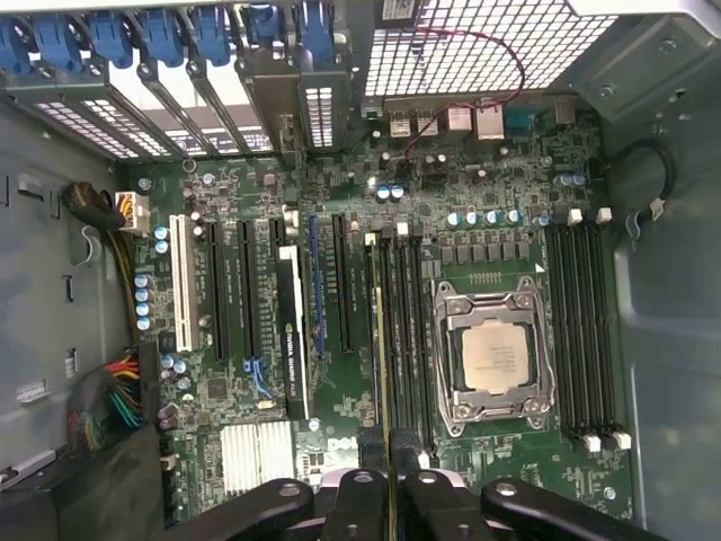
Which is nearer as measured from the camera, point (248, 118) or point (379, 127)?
point (248, 118)

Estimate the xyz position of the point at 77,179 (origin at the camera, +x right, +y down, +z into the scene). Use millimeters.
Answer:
(-157, -53, 244)

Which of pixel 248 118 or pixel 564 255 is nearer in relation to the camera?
pixel 248 118

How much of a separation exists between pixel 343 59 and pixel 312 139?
0.275ft

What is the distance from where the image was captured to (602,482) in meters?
0.299

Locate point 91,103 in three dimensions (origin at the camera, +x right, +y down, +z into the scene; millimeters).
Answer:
(-123, -79, 202)

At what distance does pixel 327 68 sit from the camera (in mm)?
189

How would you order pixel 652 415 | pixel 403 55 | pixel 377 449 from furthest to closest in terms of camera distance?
pixel 652 415
pixel 403 55
pixel 377 449

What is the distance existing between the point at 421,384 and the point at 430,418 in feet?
0.075

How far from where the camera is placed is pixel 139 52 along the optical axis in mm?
183

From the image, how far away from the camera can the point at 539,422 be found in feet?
0.976

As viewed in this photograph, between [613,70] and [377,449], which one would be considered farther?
[613,70]

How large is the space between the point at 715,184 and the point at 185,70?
26.1 cm

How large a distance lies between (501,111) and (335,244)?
13.4cm

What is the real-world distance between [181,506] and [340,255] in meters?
0.193

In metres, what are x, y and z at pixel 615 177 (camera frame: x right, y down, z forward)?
(0.173, -0.067, 0.298)

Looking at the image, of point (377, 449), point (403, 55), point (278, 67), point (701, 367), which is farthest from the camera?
point (701, 367)

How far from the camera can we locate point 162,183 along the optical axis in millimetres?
293

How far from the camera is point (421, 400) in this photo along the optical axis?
11.57 inches

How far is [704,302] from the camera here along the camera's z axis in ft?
0.777

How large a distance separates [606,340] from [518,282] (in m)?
0.071

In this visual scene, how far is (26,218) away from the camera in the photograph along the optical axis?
0.203 metres

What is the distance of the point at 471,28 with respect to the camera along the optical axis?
0.194m
